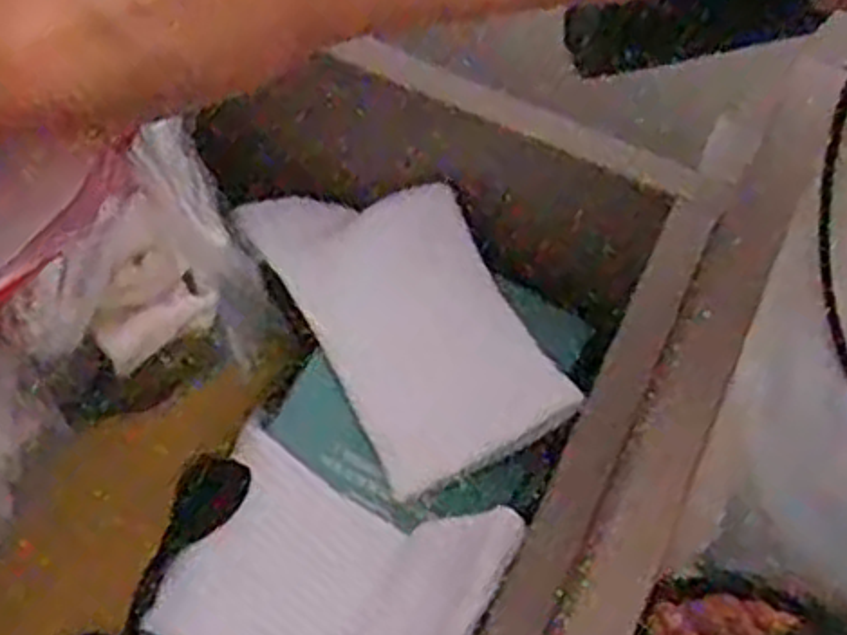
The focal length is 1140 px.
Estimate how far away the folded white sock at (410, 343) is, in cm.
44.4
